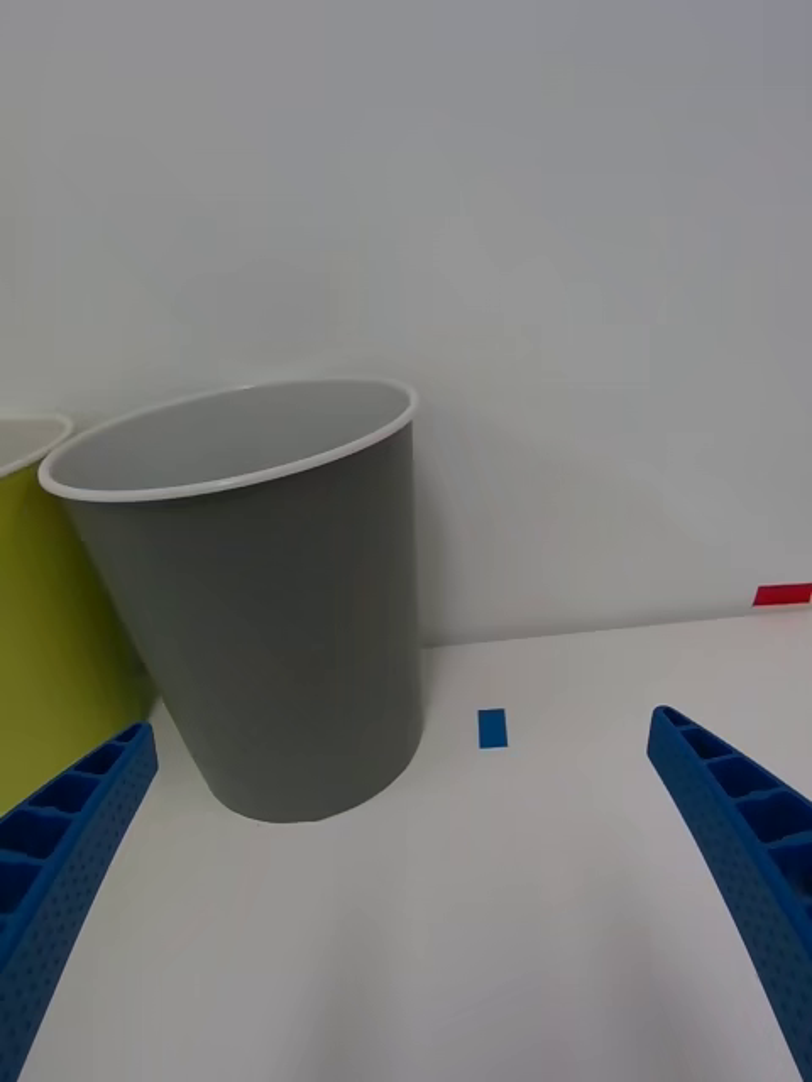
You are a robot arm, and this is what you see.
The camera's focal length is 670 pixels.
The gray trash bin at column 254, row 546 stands 229mm high.
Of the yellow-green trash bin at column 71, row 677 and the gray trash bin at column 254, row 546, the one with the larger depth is the yellow-green trash bin.
